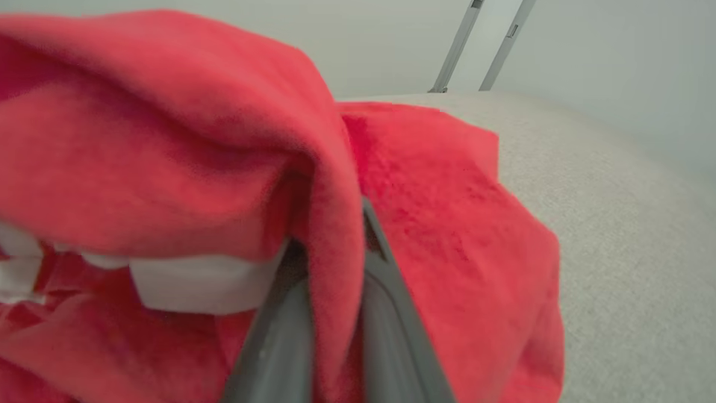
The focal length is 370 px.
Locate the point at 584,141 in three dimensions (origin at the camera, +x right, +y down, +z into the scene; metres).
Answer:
(0.333, -0.088, 0.541)

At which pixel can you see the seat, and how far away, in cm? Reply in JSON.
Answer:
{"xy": [651, 220], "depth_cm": 37.7}

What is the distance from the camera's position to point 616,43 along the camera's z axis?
0.846m

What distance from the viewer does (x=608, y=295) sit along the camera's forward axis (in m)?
0.246

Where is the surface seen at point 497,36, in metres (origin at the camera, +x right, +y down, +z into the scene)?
(0.412, -0.487, 1.070)

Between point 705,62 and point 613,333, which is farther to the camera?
point 705,62

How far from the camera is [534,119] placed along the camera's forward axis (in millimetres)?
563

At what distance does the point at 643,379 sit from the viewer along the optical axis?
196mm

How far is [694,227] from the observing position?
40.2cm

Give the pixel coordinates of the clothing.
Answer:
[128, 137]

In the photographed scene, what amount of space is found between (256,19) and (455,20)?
2.091 feet

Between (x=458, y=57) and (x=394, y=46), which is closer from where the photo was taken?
(x=394, y=46)

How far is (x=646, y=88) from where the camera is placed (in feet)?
2.674

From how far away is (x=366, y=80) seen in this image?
3.004ft

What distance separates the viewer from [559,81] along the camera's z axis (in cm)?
96.5

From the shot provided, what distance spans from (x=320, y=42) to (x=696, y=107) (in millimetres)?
794

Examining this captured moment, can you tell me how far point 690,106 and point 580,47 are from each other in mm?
279

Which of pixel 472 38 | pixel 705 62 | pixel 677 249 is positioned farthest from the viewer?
pixel 472 38

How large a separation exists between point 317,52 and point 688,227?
2.160 ft
